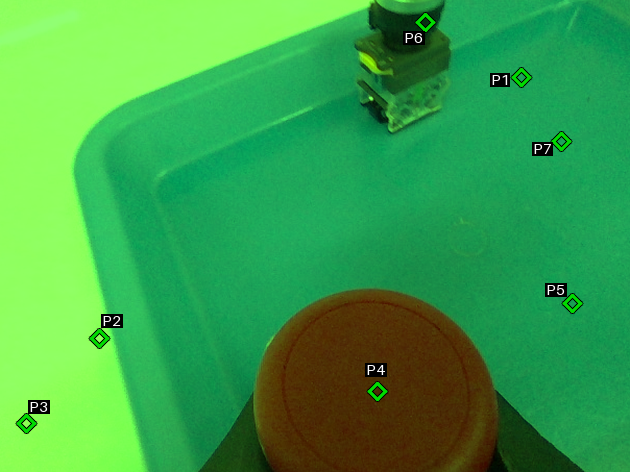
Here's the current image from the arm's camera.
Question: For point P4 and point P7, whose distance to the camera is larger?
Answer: Point P7

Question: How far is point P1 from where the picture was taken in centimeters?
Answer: About 22.8 centimeters

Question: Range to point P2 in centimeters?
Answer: About 17.1 centimeters

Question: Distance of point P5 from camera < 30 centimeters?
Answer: Yes

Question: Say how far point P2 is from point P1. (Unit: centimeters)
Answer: About 24.3 centimeters

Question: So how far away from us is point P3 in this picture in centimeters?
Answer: About 15.6 centimeters

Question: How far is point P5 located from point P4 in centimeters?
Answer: About 12.7 centimeters

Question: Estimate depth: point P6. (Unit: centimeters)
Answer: About 17.0 centimeters

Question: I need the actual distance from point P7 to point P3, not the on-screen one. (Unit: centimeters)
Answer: About 25.8 centimeters

